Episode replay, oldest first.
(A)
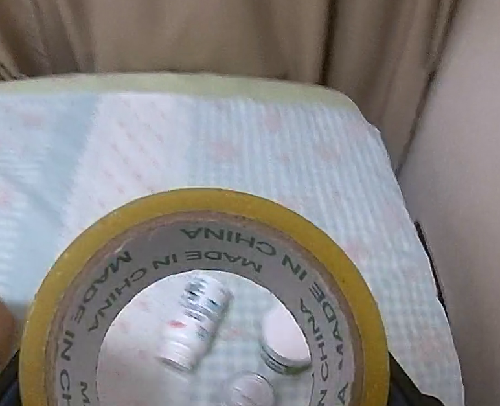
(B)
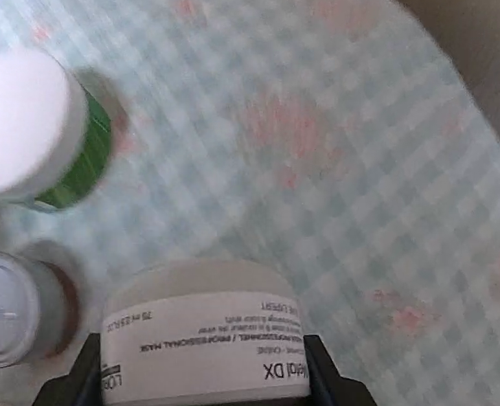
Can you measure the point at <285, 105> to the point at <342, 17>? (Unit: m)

Around 0.07 metres

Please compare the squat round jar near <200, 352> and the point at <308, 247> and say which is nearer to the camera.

The squat round jar near <200, 352>

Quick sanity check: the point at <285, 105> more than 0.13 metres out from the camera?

Yes

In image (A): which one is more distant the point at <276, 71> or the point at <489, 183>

The point at <276, 71>

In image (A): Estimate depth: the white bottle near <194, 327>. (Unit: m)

Around 0.43 metres

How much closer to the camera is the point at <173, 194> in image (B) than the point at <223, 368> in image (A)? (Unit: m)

0.22 metres

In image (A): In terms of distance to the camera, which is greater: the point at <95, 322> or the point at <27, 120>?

The point at <27, 120>

